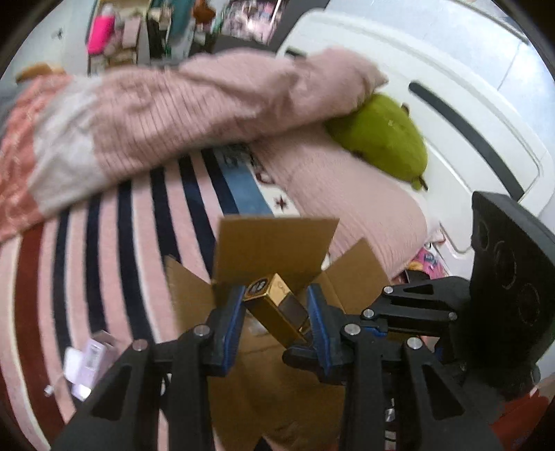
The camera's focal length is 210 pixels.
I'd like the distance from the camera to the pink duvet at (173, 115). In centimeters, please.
31.5 cm
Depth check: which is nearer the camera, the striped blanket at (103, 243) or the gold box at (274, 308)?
the gold box
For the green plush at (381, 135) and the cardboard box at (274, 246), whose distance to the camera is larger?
the green plush
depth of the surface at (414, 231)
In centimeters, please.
42.1 cm
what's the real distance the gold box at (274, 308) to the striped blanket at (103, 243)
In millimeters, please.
323 mm
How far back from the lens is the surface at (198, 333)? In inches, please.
2.7 in
